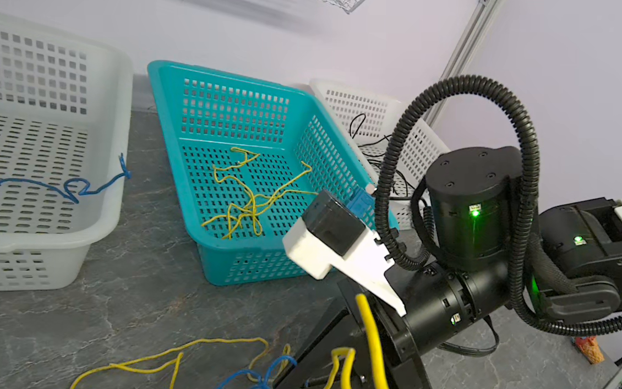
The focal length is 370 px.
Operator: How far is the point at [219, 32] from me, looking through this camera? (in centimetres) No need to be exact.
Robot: 71
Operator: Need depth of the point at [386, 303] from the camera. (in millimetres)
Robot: 252
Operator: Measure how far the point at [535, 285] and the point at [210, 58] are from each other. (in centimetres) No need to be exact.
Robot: 65
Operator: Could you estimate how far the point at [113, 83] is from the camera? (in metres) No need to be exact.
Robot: 0.58
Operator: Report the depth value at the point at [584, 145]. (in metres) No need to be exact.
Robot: 0.70
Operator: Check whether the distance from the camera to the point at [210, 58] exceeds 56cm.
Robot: yes
